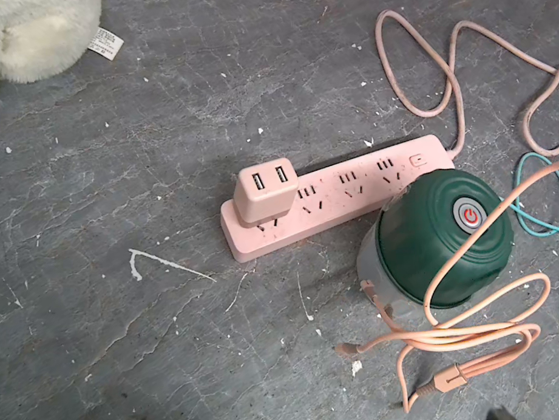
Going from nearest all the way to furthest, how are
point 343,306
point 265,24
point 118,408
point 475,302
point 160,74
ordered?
point 118,408
point 343,306
point 475,302
point 160,74
point 265,24

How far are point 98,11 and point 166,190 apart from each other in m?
0.164

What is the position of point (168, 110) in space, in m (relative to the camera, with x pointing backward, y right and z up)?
(-0.384, -0.100, 0.085)

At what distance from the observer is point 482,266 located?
248 mm

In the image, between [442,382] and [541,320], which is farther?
[541,320]

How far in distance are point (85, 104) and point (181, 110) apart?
79 millimetres

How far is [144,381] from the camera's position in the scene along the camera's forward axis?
0.289m

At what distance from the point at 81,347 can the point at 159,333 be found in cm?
5.0

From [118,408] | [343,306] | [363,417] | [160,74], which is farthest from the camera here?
[160,74]

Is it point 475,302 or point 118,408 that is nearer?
point 118,408

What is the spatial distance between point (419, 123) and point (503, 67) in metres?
0.177

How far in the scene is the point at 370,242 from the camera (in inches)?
12.45

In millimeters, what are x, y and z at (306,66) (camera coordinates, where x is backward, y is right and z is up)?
(-441, 32, 146)

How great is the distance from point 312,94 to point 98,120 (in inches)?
7.99

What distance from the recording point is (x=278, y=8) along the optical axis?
1.548 feet

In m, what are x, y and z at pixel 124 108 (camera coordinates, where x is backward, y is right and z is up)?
(-0.378, -0.136, 0.085)

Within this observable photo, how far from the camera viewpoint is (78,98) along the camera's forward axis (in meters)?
0.373

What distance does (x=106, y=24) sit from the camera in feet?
1.354

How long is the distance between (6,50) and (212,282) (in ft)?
0.781

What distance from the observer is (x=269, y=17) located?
462 millimetres

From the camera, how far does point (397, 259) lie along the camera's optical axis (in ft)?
0.910

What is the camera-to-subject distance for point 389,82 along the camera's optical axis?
0.454 metres

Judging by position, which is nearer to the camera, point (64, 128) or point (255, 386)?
point (255, 386)
